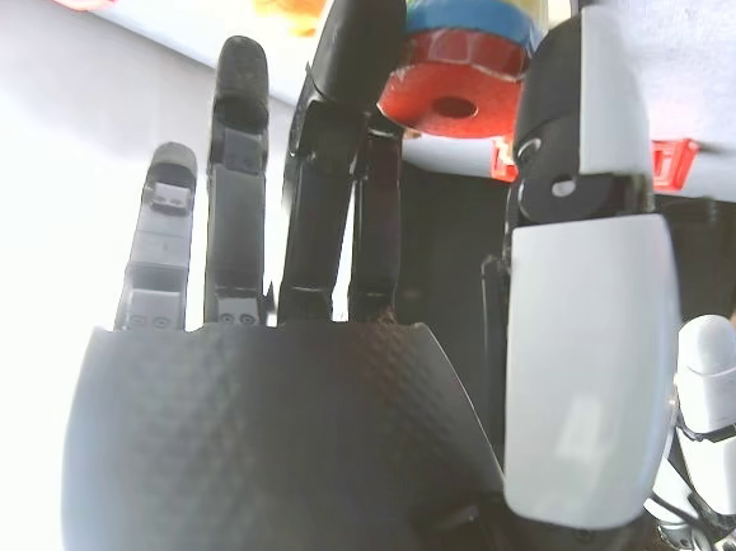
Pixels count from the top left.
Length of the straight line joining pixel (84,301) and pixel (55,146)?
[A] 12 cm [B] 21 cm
[A]

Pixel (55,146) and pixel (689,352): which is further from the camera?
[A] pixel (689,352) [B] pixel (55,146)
[B]

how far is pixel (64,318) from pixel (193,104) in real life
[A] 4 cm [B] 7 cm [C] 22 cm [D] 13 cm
[C]

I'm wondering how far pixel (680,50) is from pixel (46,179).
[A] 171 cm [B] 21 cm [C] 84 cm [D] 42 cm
[D]

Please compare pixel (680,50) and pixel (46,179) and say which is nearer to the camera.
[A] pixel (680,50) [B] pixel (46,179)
[A]

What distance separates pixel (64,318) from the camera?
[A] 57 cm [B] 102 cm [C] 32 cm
[C]

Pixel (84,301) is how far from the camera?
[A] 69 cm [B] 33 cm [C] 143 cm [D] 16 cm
[B]

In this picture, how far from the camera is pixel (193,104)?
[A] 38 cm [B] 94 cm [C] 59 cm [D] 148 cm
[A]

